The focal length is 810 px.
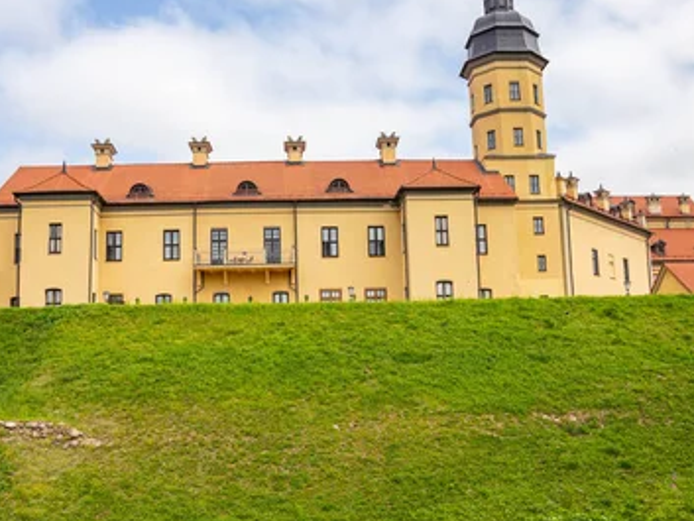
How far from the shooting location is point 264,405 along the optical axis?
21948 mm

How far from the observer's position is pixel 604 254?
45917mm

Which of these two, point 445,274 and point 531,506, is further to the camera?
point 445,274

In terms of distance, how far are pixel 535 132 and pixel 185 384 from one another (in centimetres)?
2761

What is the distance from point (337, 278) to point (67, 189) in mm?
13157

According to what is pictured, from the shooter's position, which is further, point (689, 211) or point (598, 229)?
point (689, 211)

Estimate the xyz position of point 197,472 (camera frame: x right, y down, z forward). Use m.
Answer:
(-3.50, 4.98, 18.62)

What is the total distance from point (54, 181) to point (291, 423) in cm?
2151

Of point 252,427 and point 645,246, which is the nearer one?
point 252,427

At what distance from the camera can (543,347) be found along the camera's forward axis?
26.0 m

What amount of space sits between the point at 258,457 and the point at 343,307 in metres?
11.0

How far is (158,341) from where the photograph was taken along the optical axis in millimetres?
26920

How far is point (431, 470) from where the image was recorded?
18890 millimetres

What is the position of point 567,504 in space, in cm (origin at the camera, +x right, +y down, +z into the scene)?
(480, 534, 1792)

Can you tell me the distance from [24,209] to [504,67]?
84.5ft

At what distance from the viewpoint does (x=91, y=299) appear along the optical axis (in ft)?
118

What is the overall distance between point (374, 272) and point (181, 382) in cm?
1694

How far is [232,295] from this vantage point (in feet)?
127

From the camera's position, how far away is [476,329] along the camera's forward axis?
27.6 metres

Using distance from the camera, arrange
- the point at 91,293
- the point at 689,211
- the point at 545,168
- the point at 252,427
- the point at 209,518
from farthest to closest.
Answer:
the point at 689,211, the point at 545,168, the point at 91,293, the point at 252,427, the point at 209,518

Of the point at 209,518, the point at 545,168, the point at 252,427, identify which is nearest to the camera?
the point at 209,518

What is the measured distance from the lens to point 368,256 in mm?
39036

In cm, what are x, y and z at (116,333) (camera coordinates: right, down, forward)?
(-805, 254, 2777)
